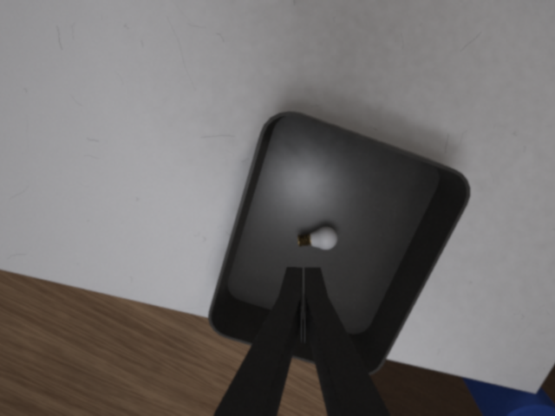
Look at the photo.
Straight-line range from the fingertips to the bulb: 6.2 inches.
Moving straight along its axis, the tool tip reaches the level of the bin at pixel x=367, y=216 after 6.8 inches.
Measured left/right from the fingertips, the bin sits 2.7 inches to the right.
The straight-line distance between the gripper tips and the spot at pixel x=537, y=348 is 15.3 inches.
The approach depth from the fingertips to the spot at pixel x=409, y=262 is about 6.0 inches.
